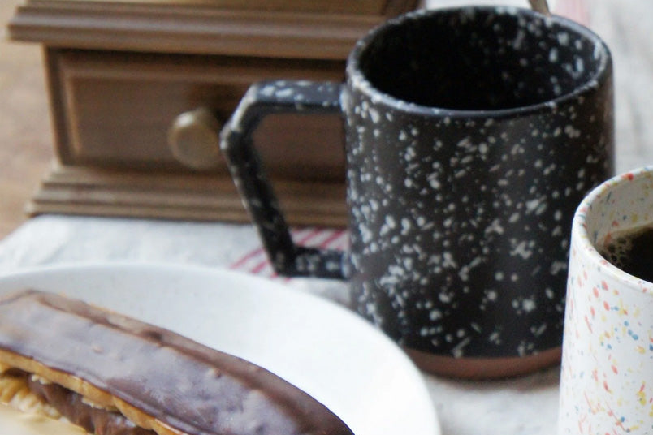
Measured across, the mug handle at (260, 180) comes to 1.6 in.
The maximum extent of the mug handle at (260, 180) is roughly 2.5 in.
The range from the camera to the black speckled mug at (453, 179) is 21.9 in.
